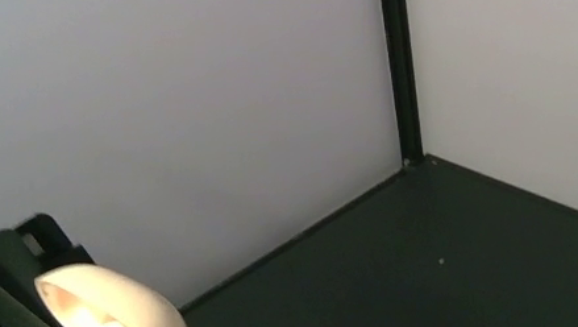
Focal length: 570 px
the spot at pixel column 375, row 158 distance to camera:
99.6 centimeters
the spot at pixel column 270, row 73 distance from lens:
81.5 centimeters
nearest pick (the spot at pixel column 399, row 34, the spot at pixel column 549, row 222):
the spot at pixel column 549, row 222
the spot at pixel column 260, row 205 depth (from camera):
87.6 centimeters
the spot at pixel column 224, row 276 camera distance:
88.0 centimeters
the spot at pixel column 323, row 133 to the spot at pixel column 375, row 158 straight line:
13.8 centimeters
